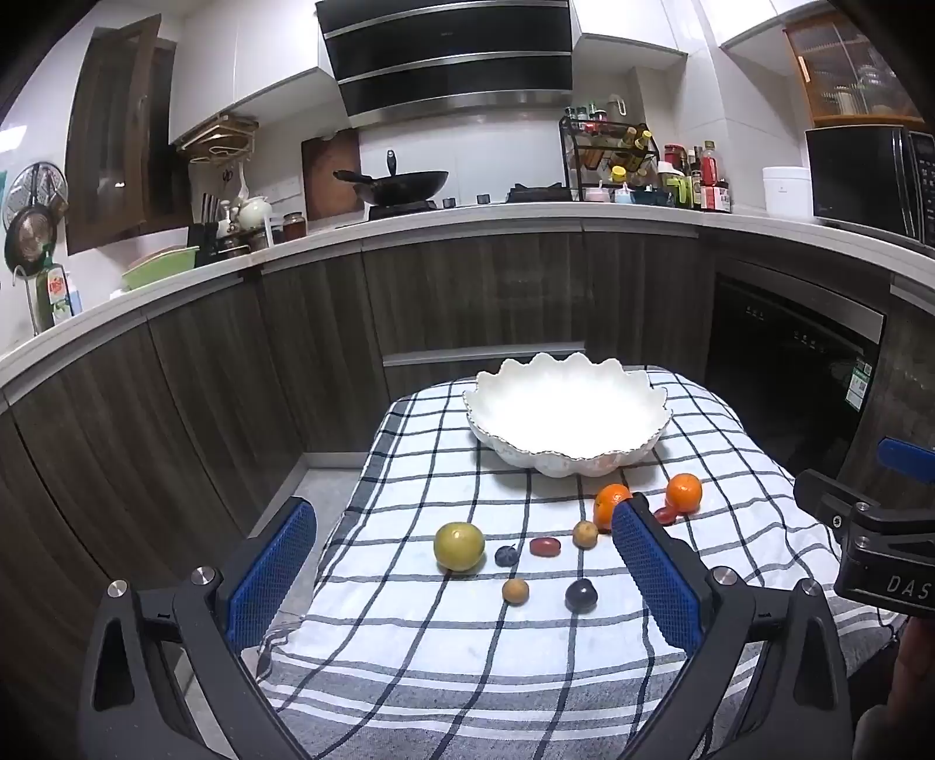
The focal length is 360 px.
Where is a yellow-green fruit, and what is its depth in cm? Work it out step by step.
Location: (459, 542)
Edge pixels: (433, 546), (484, 546)
Size in the image = 484 - 433 = 51 px
Actual size ≈ 4.4 cm
Depth = focal length × actual size / size in the image = 360 × 4.4 / 51 = 31.1 cm
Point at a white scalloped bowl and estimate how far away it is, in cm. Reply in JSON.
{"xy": [572, 415], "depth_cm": 52.9}
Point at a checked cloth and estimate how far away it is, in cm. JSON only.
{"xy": [404, 658], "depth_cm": 22.4}
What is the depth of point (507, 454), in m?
0.391
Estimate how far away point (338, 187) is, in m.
1.238
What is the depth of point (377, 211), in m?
1.012
